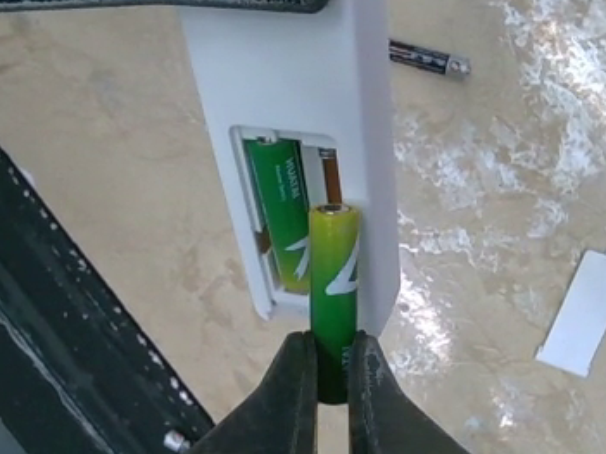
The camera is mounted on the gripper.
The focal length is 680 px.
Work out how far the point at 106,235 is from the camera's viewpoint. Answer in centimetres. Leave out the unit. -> 38
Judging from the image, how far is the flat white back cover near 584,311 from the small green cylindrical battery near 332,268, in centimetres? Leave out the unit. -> 23
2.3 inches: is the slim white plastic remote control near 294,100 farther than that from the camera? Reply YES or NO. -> YES
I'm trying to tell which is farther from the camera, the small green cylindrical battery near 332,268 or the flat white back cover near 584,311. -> flat white back cover
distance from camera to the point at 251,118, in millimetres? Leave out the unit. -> 137
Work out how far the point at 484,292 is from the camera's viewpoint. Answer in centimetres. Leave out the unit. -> 33
